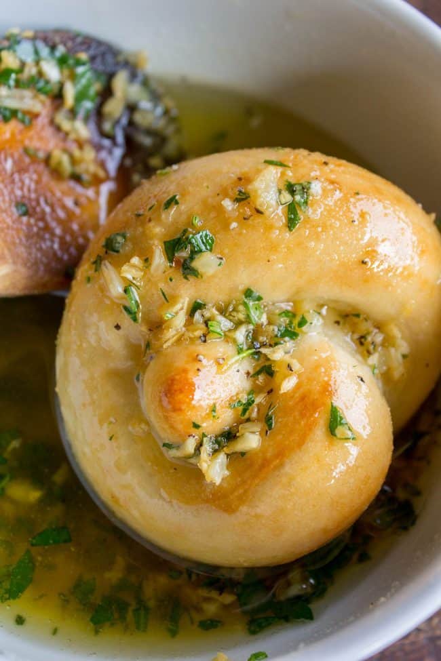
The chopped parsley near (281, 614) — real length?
1.2 cm
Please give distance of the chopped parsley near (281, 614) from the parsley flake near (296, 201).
7.9 cm
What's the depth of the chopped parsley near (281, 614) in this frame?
22.6 cm
